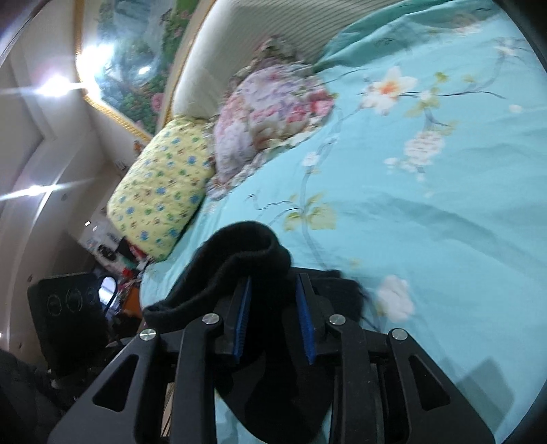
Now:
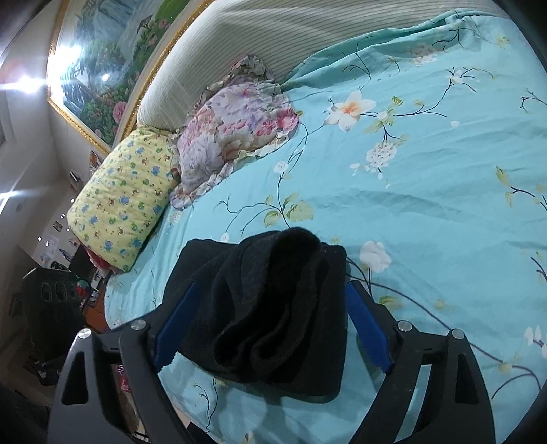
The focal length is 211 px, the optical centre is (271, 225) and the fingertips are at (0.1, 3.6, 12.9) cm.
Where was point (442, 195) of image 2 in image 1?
[503, 219]
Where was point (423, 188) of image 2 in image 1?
[476, 203]
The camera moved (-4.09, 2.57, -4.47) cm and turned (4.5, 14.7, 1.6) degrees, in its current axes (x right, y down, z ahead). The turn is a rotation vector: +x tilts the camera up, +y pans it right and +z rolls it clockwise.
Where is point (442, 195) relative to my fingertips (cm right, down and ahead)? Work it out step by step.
Match in image 1: (503, 219)
Lens distortion: too large to triangulate
Estimated depth ≈ 13.6 cm
Right of the camera ≈ 14.8 cm
Down from the camera ≈ -2.6 cm
From the fingertips = (right, down, depth) - fingertips = (14.8, -2.6, 13.6) - (0.1, 3.6, 12.9) = (14.7, -6.2, 0.7) cm
Between the fingers? no
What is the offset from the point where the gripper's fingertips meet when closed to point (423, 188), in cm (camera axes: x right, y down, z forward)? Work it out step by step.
Match in image 1: (476, 203)
Lens distortion: too large to triangulate
Estimated depth ≈ 15.5 cm
Right of the camera ≈ 14.1 cm
Down from the camera ≈ -3.4 cm
From the fingertips = (right, down, depth) - fingertips = (14.1, -3.4, 15.5) - (0.1, 3.6, 12.9) = (14.0, -7.0, 2.6) cm
Between the fingers? no
